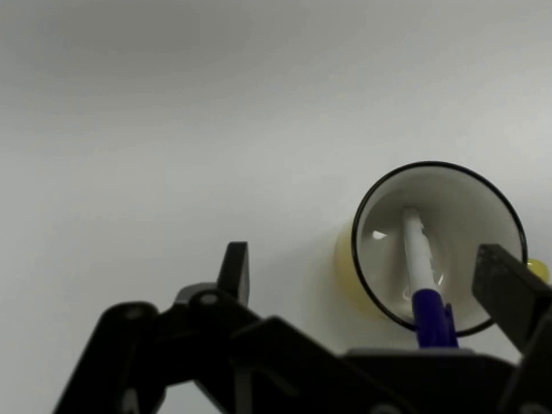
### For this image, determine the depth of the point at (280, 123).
Roughly 330 millimeters from the viewpoint.

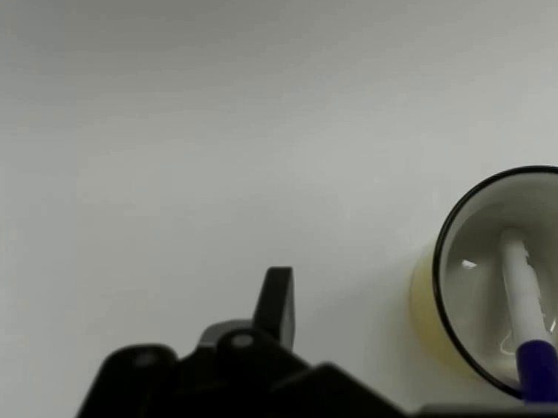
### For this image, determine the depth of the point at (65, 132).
Roughly 327 millimeters from the viewpoint.

